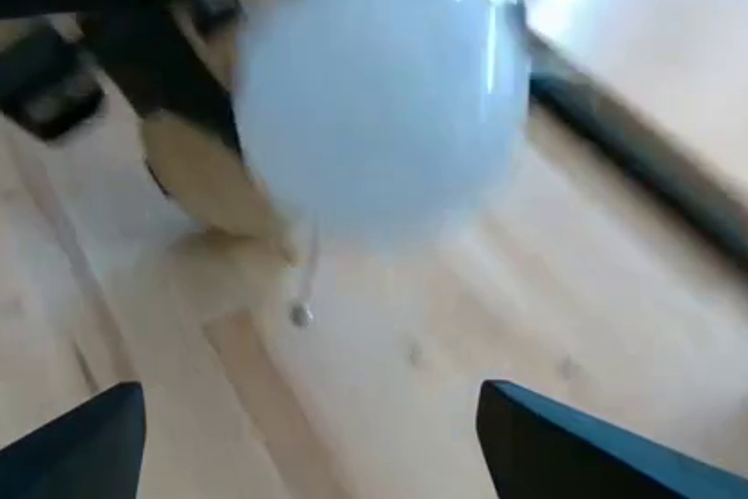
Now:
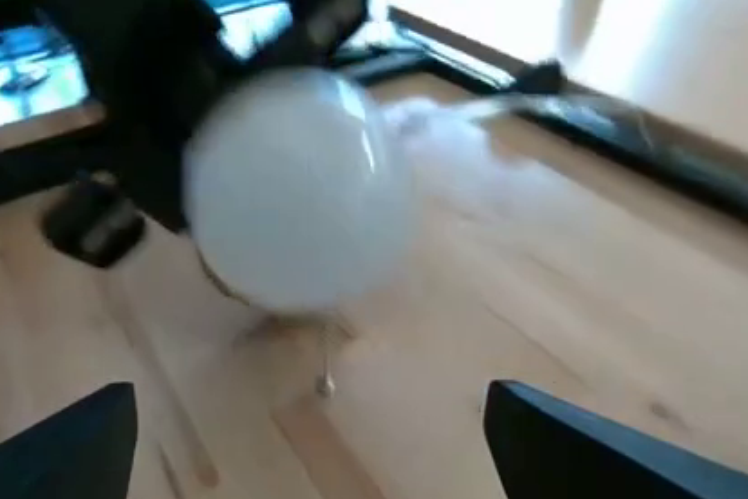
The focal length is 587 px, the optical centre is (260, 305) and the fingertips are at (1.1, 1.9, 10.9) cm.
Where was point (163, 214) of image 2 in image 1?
[135, 88]
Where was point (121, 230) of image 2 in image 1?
[75, 99]
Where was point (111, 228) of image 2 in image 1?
[64, 95]
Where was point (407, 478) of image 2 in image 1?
[341, 414]
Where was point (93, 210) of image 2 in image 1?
[48, 69]
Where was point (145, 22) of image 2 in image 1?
out of view
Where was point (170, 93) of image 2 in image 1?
out of view
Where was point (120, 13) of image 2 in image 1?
out of view
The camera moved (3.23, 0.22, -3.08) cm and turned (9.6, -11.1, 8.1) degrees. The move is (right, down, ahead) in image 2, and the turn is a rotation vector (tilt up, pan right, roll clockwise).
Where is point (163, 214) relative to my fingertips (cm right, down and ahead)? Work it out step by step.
In image 1: (135, 88)
Lens distortion: small
Corrected for the turn = (135, 88) rotated by (-9.6, 11.1, -8.1) degrees = (233, 209)
Shift in x = 233 - 163 = 70 px
Pixels from centre = 233 - 260 = -27 px
Depth = (focal length × move right - pixels from centre × move ahead) / shift = (587 × 3.23 - (-27) × (-3.08)) / 70 = (1896.01 - 83.16) / 70 = 1812.85 / 70 = 25.9 cm
Right of the camera = (x - centre x) × depth / focal length = (163 - 260) × 25.9 / 587 = -4.3 cm
Down from the camera = (y - centre y) × depth / focal length = (214 - 305) × 25.9 / 587 = -4.0 cm
Offset = (right, down, depth) - fingertips = (-4.3, -4.0, 25.9) - (1.1, 1.9, 10.9) = (-5.4, -5.9, 15.0) cm
Between the fingers? no
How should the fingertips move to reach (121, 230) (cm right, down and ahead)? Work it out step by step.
In image 1: (75, 99)
Lens distortion: small
Corrected for the turn = (75, 99) rotated by (-9.6, 11.1, -8.1) degrees = (181, 228)
Shift in x = 181 - 121 = 60 px
Pixels from centre = 181 - 260 = -79 px
Depth = (focal length × move right - pixels from centre × move ahead) / shift = (587 × 3.23 - (-79) × (-3.08)) / 60 = (1896.01 - 243.32) / 60 = 1652.69 / 60 = 27.5 cm
Right of the camera = (x - centre x) × depth / focal length = (121 - 260) × 27.5 / 587 = -6.5 cm
Down from the camera = (y - centre y) × depth / focal length = (230 - 305) × 27.5 / 587 = -3.5 cm
Offset = (right, down, depth) - fingertips = (-6.5, -3.5, 27.5) - (1.1, 1.9, 10.9) = (-7.6, -5.4, 16.6) cm
Between the fingers? no
